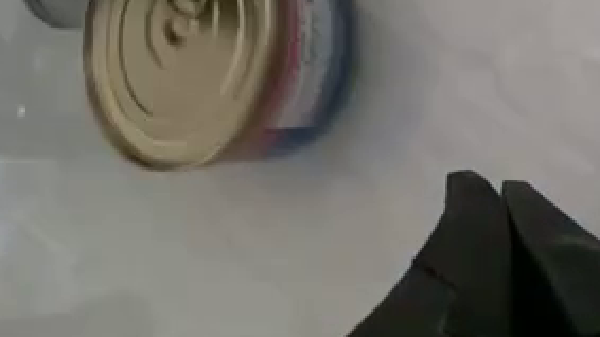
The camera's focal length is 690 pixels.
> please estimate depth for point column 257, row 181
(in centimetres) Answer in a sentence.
Point column 257, row 181 has a depth from the camera of 25.5 centimetres.
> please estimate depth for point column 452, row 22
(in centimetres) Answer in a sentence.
Point column 452, row 22 has a depth from the camera of 20.1 centimetres.
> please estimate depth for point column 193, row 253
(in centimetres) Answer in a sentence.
Point column 193, row 253 has a depth from the camera of 27.7 centimetres.
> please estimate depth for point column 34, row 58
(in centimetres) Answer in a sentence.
Point column 34, row 58 has a depth from the camera of 35.1 centimetres.
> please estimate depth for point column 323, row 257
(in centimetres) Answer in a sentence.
Point column 323, row 257 has a depth from the camera of 23.6 centimetres.
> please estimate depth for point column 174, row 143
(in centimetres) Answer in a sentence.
Point column 174, row 143 has a depth from the camera of 21.7 centimetres.
